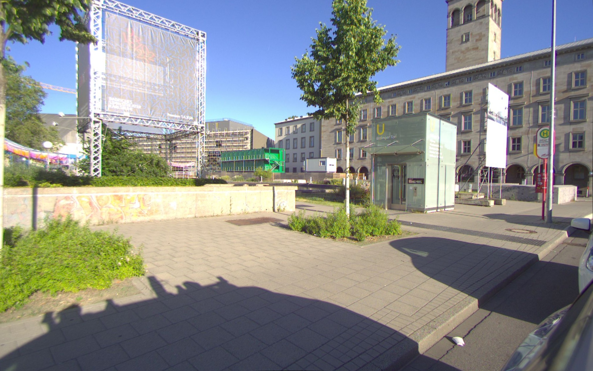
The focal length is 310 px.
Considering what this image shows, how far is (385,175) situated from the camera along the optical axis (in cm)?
1475

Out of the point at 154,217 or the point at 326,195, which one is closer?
the point at 154,217

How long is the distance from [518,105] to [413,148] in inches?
1828

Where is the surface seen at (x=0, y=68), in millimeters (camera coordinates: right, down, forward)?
(-3636, -1356, 3812)

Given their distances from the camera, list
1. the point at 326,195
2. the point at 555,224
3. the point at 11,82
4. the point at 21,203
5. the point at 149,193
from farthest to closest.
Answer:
1. the point at 326,195
2. the point at 555,224
3. the point at 149,193
4. the point at 21,203
5. the point at 11,82

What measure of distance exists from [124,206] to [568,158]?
2206 inches

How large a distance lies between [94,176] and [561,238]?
51.5 ft

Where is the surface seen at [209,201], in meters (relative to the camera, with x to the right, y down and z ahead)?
(-2.64, 0.60, 9.75)

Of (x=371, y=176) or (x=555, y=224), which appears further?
(x=371, y=176)

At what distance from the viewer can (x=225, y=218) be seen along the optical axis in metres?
9.30

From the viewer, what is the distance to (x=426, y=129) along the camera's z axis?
43.4 ft

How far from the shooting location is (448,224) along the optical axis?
959 centimetres

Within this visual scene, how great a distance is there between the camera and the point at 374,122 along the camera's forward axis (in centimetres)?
1518

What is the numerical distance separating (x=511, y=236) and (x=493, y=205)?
11.4 meters

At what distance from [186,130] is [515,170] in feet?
180

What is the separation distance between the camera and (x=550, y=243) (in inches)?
285

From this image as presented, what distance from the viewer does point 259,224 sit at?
8578 millimetres

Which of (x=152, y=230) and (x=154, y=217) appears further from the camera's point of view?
(x=154, y=217)

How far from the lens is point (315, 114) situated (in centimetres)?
862

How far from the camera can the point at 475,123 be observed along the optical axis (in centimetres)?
5210

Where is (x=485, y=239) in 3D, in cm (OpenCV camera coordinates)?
(470, 134, 747)

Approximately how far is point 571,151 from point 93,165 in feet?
185

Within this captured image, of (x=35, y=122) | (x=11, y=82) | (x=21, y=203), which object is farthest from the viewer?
(x=35, y=122)
